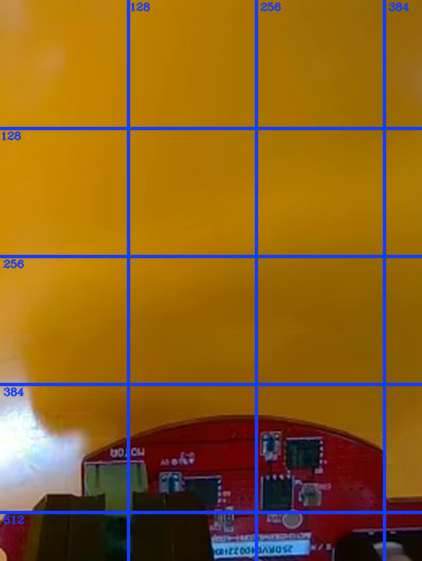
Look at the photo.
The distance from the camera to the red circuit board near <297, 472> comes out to 5.1 inches.
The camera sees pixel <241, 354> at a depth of 5.6 inches.
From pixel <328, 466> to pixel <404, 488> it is 2.0 inches.
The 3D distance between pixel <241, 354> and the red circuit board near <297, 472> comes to 1.0 inches.
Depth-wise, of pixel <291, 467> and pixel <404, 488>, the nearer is pixel <291, 467>.
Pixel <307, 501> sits 5.2 inches from the camera.
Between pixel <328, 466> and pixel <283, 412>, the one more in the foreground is pixel <328, 466>.
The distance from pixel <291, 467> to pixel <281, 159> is 2.3 inches.
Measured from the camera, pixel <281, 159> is 4.8 inches away.
